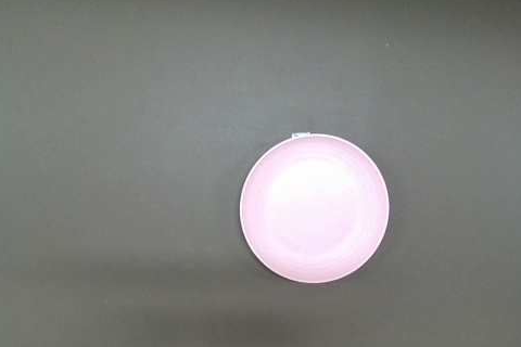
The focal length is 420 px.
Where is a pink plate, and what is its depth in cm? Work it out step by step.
Pixel: (314, 200)
Endpoints: (240, 208), (388, 208)
Span in pixels = 388 - 240 = 148 px
Physical span ≈ 19.6 cm
Depth = focal length * physical span / span in pixels = 420 * 19.6 / 148 = 55.6 cm
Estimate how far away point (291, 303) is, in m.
0.587
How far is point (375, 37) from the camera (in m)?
0.557
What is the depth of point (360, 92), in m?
0.563
